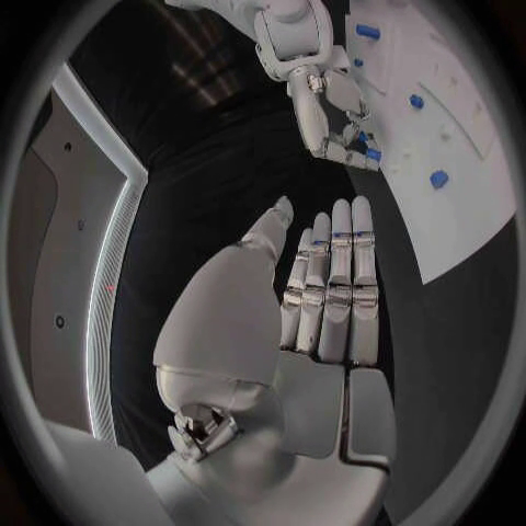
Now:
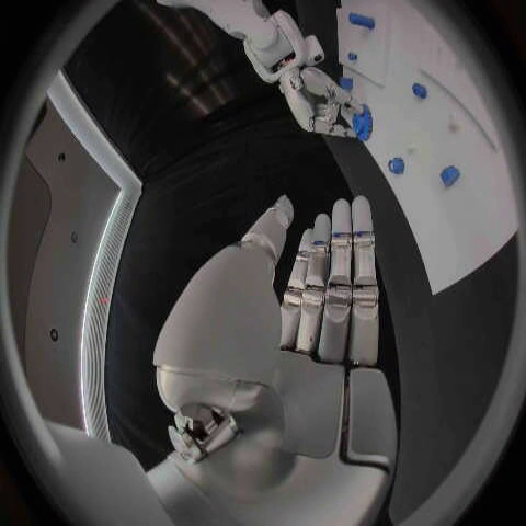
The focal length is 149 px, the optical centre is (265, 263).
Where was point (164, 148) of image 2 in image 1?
[170, 138]
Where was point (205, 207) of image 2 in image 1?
[211, 197]
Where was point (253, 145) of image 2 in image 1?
[259, 137]
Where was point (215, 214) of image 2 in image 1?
[221, 204]
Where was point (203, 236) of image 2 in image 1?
[209, 225]
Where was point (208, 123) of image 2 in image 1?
[215, 113]
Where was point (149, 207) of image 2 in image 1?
[155, 196]
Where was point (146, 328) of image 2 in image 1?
[151, 313]
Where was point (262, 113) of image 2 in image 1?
[268, 105]
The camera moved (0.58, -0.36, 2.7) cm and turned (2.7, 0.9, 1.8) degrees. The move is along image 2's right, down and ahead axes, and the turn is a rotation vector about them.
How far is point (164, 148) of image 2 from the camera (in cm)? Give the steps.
Match in image 1: (170, 138)
Lens distortion: too large to triangulate
Estimated depth ~ 106.5 cm
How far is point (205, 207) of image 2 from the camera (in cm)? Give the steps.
Match in image 1: (211, 197)
Lens distortion: too large to triangulate
Estimated depth ~ 85.6 cm
